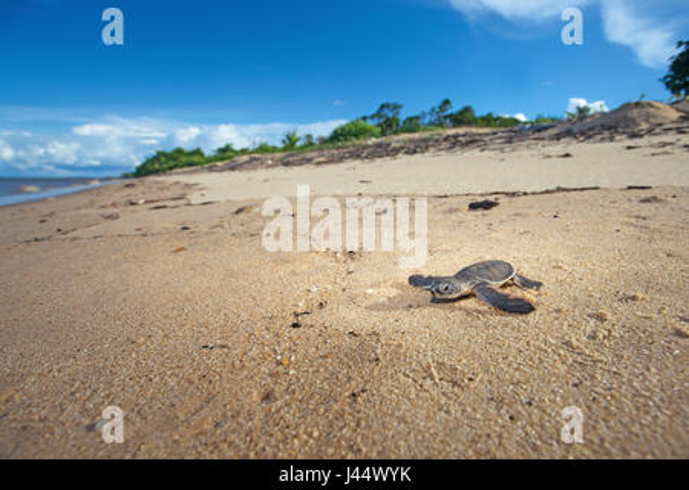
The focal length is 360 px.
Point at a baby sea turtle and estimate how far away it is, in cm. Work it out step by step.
Position in the image: (480, 285)
Endpoints: (409, 280), (539, 287)
Size in the image = √((539 − 409)² + (287 − 280)²) = 130 px
Actual size ≈ 9.0 cm
Depth = focal length × actual size / size in the image = 360 × 9.0 / 130 = 24.9 cm
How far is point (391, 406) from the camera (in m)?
0.168
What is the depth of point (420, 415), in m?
0.162
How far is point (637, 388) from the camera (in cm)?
16.4
